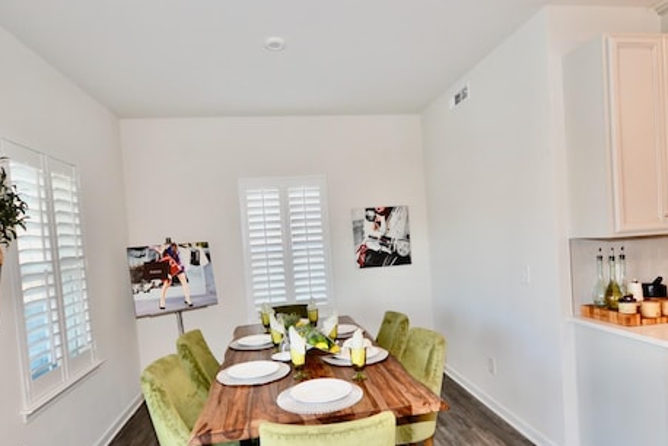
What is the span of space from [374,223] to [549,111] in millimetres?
2255

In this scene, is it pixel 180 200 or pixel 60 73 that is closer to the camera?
pixel 60 73

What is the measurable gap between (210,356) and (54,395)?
0.94 meters

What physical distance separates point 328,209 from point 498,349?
2.18 m

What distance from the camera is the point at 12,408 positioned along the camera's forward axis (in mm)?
2218

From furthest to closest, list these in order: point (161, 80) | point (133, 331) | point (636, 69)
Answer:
point (133, 331)
point (161, 80)
point (636, 69)

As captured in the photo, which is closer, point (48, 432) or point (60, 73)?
point (48, 432)

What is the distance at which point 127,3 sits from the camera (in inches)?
92.2

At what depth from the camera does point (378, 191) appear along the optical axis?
4.64m

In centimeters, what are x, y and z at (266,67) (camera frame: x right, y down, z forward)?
(-51, -116, 325)

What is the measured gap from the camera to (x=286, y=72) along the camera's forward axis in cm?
336

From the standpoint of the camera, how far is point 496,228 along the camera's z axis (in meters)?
3.28

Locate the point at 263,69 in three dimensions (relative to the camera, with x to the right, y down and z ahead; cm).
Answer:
(-53, -115, 328)

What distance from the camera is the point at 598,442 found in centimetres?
239

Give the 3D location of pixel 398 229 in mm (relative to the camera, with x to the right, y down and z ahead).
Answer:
(719, 83, 4631)

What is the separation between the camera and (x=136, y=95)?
12.1ft

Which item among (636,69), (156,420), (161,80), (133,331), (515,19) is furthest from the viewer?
(133,331)

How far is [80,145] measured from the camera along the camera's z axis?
135 inches

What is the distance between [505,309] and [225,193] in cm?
291

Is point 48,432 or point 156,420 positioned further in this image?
point 48,432

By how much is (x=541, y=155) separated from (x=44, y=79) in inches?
132

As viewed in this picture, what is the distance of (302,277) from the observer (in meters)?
4.44

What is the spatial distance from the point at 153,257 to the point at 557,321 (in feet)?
10.5
